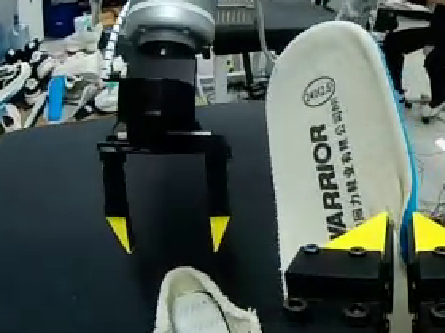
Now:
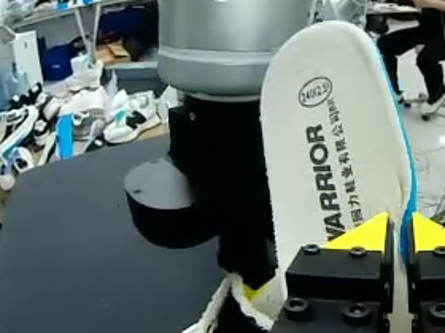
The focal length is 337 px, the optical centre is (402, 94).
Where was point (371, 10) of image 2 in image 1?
[382, 4]
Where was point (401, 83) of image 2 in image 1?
[404, 82]
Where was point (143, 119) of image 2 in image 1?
hidden
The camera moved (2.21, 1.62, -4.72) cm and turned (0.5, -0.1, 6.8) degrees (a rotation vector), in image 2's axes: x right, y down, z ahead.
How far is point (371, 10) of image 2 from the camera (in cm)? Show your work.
Match in image 1: (382, 4)
Lens distortion: small
With the camera's turn undone = (382, 4) rotated by (-0.5, 0.1, -6.8) degrees = (372, 10)
Parallax in x = 372 − 371 = 1 px, too small to triangulate
Estimated depth ≈ 229.8 cm
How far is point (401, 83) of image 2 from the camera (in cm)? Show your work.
Match in image 1: (404, 82)
Lens distortion: small
With the camera's turn undone = (404, 82) rotated by (-0.5, 0.1, -6.8) degrees = (403, 85)
Parallax in x = 403 − 401 = 2 px, too small to triangulate
Estimated depth ≈ 293.6 cm
